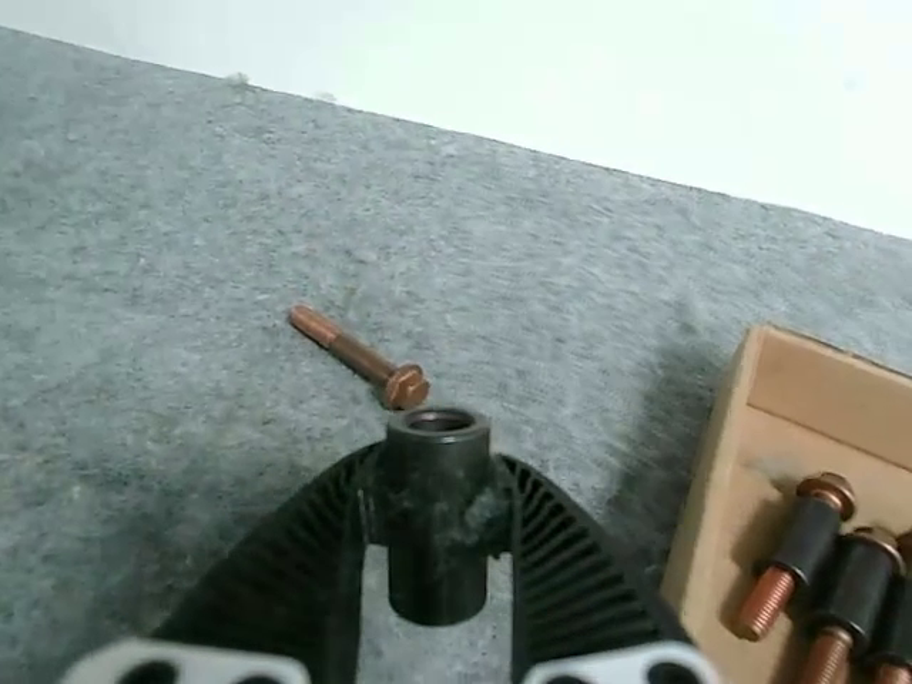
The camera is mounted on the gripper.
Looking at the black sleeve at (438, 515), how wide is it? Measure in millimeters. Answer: About 25 mm.
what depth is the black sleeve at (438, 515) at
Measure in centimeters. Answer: About 11 cm.
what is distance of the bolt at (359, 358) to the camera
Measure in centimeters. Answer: About 26 cm.
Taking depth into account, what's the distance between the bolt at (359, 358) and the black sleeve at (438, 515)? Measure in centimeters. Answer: About 16 cm.
